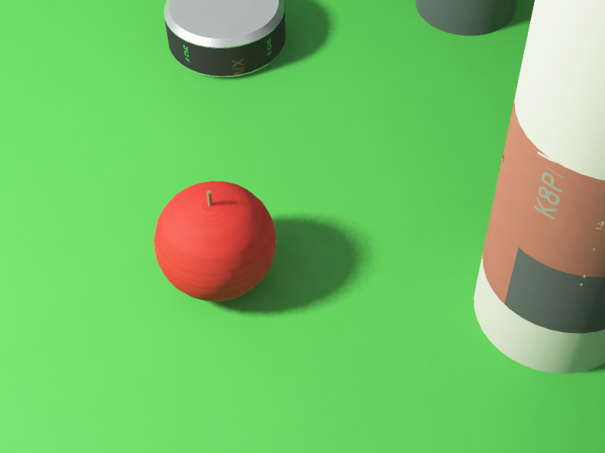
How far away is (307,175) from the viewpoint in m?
0.628

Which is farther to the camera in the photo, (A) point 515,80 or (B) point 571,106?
(A) point 515,80

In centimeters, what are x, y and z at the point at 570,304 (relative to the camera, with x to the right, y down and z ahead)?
(13.2, 3.9, 48.3)

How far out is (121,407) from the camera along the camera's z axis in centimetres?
52.4

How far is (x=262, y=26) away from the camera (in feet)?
2.194

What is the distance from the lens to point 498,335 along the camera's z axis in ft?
1.756

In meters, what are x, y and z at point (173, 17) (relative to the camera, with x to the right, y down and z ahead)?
(-0.089, -0.144, 0.676)

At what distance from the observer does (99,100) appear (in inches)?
26.61

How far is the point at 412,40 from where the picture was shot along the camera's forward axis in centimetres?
71.1

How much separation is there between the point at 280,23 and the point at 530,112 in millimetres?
297

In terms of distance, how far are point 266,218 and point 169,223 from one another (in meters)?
0.054

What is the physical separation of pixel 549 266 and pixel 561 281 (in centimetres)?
1.0

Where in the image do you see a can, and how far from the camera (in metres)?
(224, 35), 0.664 metres

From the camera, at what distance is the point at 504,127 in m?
0.653

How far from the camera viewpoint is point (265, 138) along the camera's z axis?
0.650 metres

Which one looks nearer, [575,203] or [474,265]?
[575,203]

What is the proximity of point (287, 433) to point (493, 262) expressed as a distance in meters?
0.140

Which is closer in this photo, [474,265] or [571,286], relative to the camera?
[571,286]
